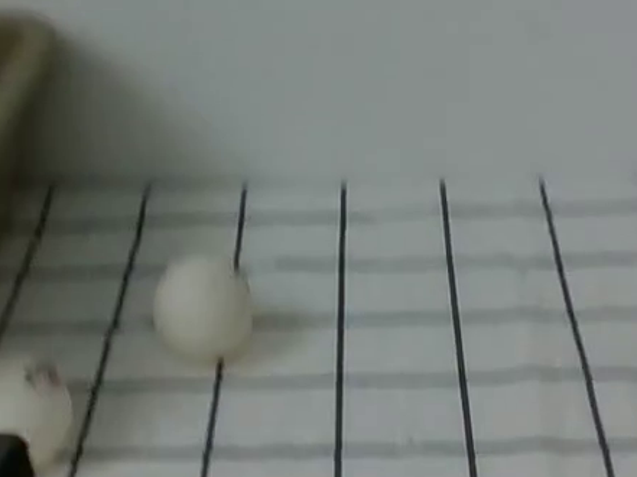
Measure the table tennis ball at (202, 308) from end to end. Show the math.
Physical size ≈ 4.1 cm
Endpoints: (202, 256), (202, 360)
Apparent size = 360 - 256 = 104 px
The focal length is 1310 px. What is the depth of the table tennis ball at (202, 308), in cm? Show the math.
Depth = focal length * physical size / apparent size = 1310 * 4.1 / 104 = 51.6 cm
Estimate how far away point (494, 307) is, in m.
0.55
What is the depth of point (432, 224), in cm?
60.7
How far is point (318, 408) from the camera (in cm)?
49.5
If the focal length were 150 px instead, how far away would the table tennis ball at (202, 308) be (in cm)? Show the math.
Depth = focal length * physical size / apparent size = 150 * 4.1 / 104 = 5.9 cm
